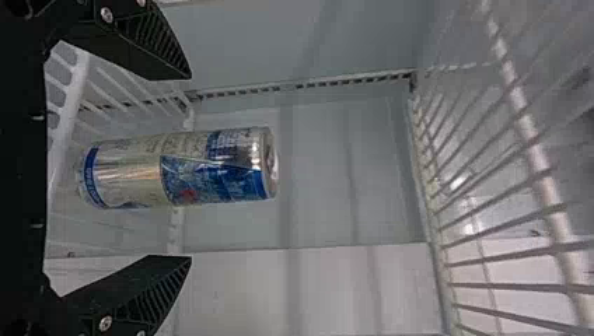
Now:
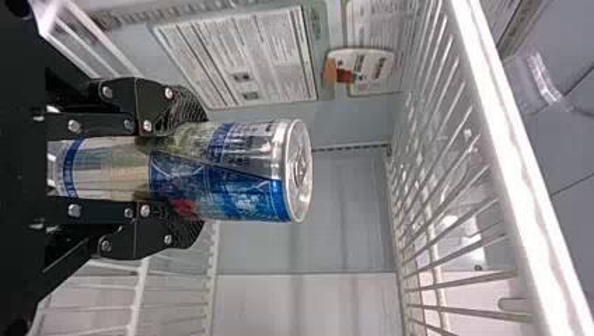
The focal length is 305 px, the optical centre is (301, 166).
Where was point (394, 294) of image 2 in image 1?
[428, 269]
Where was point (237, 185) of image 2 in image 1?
moved
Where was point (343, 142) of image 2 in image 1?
[351, 72]
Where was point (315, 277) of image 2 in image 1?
[317, 251]
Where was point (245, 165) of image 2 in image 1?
moved
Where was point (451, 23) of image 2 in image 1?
out of view
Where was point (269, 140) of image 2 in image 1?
moved
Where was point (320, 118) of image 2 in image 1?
[324, 24]
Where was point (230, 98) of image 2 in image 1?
out of view
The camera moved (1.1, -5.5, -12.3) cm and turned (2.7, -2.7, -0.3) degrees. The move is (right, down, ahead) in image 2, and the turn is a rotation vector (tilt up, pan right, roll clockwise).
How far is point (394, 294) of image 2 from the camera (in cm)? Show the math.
Match in image 1: (428, 269)
Lens distortion: small
Corrected for the turn = (428, 269) rotated by (-2.7, 2.7, 0.3) degrees = (447, 288)
Shift in x = 447 − 394 = 53 px
Pixels from centre = 447 − 301 = 146 px
Depth = (focal length × move right − pixels from centre × move ahead) ÷ shift = (305 × 1.1 − 146 × (-12.3)) ÷ 53 = (335.5 − (-1795.8)) ÷ 53 = 2131.3 ÷ 53 = 40.2 cm
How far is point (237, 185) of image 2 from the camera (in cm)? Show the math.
Match in image 1: it moved, so can't triangulate
Depth ≈ 14.4 cm
